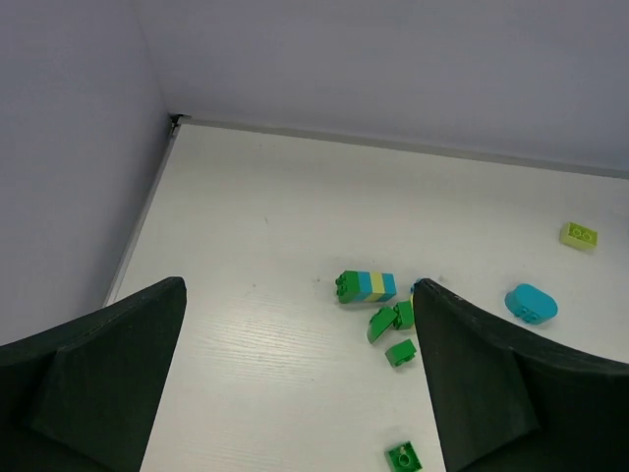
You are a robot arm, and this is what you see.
1. In this image, which is closer: the spot at pixel (606, 219) or the spot at pixel (115, 408)?
The spot at pixel (115, 408).
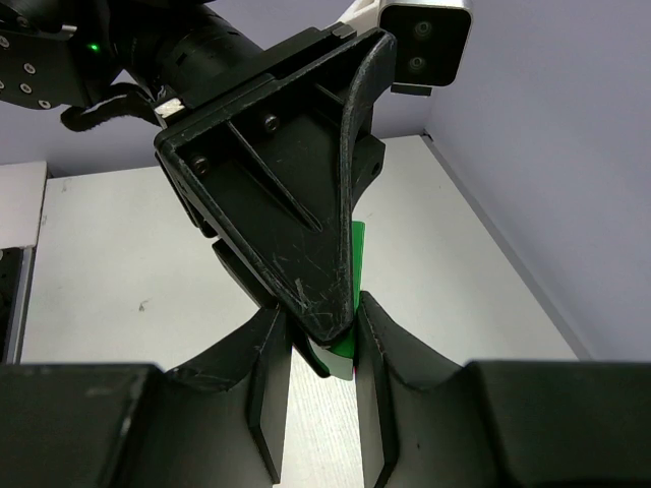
2. In this image, which is closer: the spot at pixel (341, 38) or the spot at pixel (354, 317)?
The spot at pixel (354, 317).
